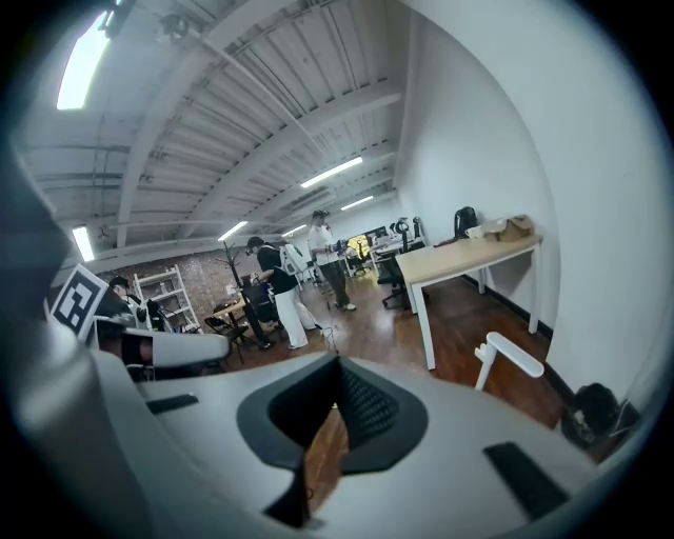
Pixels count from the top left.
range to pixel x=200, y=280: 11.8 ft.
farther object (pixel x=312, y=311 | pixel x=399, y=228): Pixel x=312, y=311.
camera range to pixel x=424, y=213: 10.2 ft.
distance from camera to pixel x=353, y=198: 16.4 ft.
lens-to-pixel x=469, y=279 distance: 6.2 ft.
3D dist pixel x=424, y=213 to pixel x=353, y=198: 8.5 ft.
pixel x=418, y=271 depth from viewpoint: 3.2 ft.
